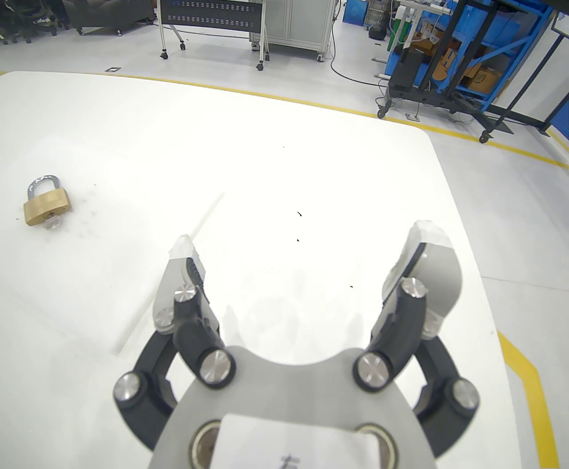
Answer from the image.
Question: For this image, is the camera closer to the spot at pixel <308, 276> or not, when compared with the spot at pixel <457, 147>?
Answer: yes

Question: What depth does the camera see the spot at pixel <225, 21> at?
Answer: 205.6 centimetres

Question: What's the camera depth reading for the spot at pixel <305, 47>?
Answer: 269.6 centimetres

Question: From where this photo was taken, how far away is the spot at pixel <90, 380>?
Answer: 14.6 centimetres

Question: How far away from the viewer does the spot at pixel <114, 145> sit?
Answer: 29.5 centimetres

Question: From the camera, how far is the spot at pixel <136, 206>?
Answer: 23.8 centimetres

